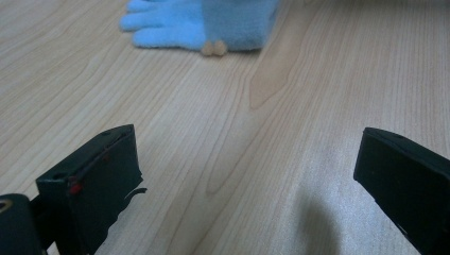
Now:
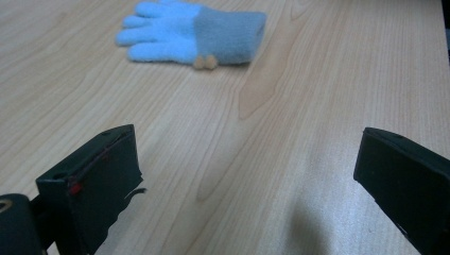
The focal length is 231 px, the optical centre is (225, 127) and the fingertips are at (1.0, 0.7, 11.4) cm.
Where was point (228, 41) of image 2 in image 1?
[238, 26]
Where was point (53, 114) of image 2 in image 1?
[56, 101]
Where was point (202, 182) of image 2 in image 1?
[211, 174]
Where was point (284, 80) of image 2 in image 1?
[298, 67]
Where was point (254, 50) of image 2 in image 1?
[266, 35]
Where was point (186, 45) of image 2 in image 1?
[193, 30]
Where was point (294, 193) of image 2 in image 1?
[309, 188]
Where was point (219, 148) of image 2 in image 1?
[229, 138]
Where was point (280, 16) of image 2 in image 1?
[293, 0]
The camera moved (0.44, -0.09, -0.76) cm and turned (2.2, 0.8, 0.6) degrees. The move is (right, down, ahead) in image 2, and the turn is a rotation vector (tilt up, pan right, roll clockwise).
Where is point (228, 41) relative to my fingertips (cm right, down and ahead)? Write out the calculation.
Same point in image 1: (238, 26)
Lens distortion: small
Corrected for the turn = (238, 26) rotated by (-2.2, -0.8, -0.6) degrees = (234, 36)
Shift in x = 234 − 228 = 6 px, too small to triangulate
Depth by eye ≈ 17.3 cm
Right of the camera = (x − centre x) × depth ÷ focal length = (228 − 225) × 17.3 ÷ 231 = 0.2 cm
Down from the camera = (y − centre y) × depth ÷ focal length = (41 − 127) × 17.3 ÷ 231 = -6.4 cm
Offset = (right, down, depth) − fingertips = (0.2, -6.4, 17.3) − (1.0, 0.7, 11.4) = (-0.8, -7.1, 5.9) cm
Is that point where the fingertips would close? no
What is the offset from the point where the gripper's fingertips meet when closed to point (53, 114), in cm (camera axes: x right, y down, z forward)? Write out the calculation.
Same point in image 1: (56, 101)
Lens distortion: small
Corrected for the turn = (56, 101) rotated by (-2.2, -0.8, -0.6) degrees = (51, 112)
Shift in x = 51 − 53 = -2 px, too small to triangulate
Depth by eye ≈ 16.0 cm
Right of the camera = (x − centre x) × depth ÷ focal length = (53 − 225) × 16.0 ÷ 231 = -11.9 cm
Down from the camera = (y − centre y) × depth ÷ focal length = (114 − 127) × 16.0 ÷ 231 = -0.9 cm
Offset = (right, down, depth) − fingertips = (-11.9, -0.9, 16.0) − (1.0, 0.7, 11.4) = (-12.9, -1.6, 4.6) cm
Is that point where the fingertips would close? no
